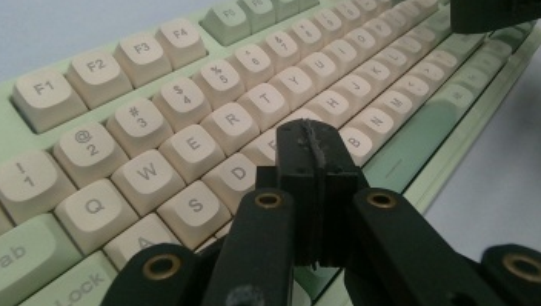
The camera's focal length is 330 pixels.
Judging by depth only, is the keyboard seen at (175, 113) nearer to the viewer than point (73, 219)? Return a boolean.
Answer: False
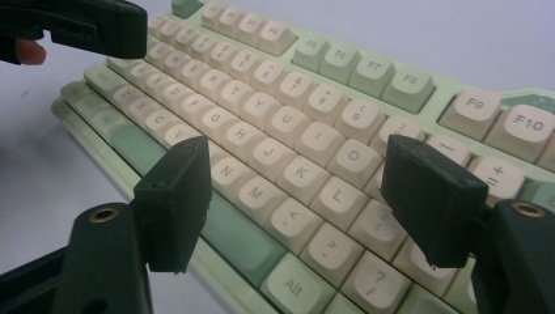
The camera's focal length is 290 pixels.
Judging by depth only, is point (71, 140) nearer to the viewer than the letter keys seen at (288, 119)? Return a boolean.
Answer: False
